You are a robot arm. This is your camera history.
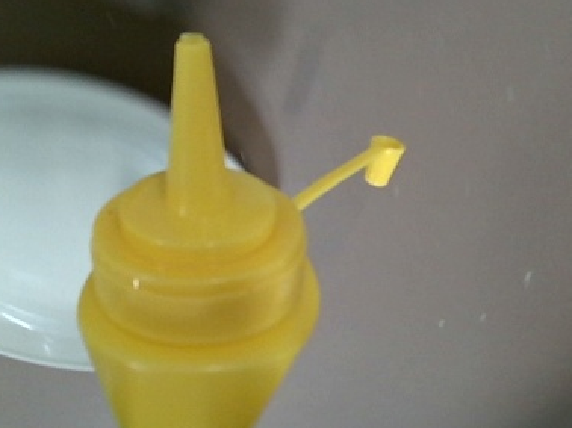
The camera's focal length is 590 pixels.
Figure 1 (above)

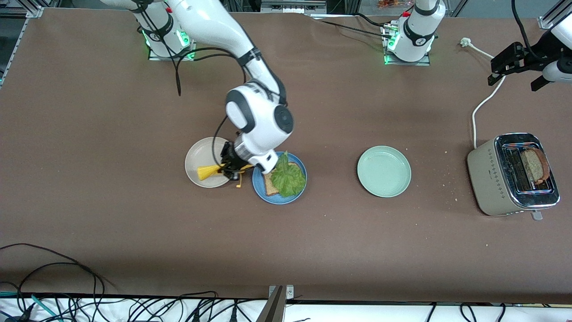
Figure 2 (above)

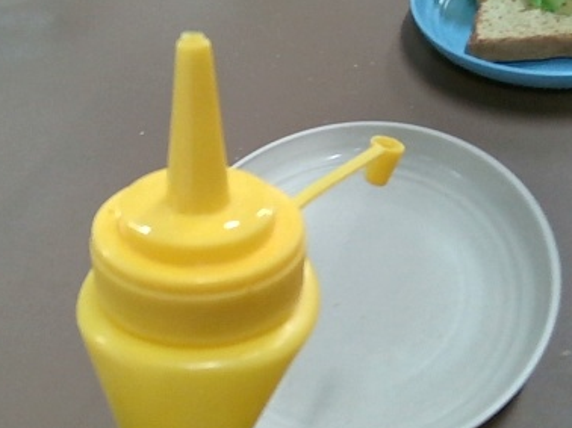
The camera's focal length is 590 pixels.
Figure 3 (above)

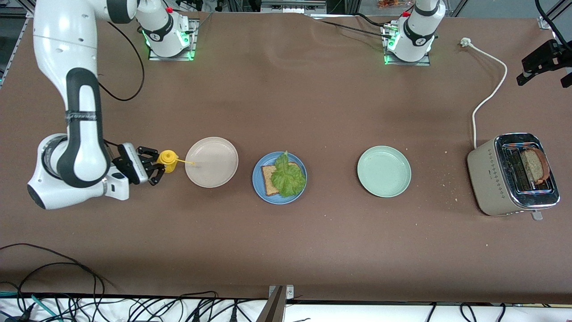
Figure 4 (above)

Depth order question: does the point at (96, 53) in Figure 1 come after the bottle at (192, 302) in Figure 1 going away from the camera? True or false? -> true
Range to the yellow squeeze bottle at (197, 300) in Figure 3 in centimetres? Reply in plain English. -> 8.5 centimetres or so.
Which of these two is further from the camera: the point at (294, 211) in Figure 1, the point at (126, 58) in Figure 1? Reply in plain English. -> That would be the point at (126, 58) in Figure 1.
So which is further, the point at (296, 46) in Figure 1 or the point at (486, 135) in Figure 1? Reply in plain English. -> That's the point at (486, 135) in Figure 1.
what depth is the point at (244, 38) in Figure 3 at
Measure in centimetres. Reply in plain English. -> 48.1 centimetres.
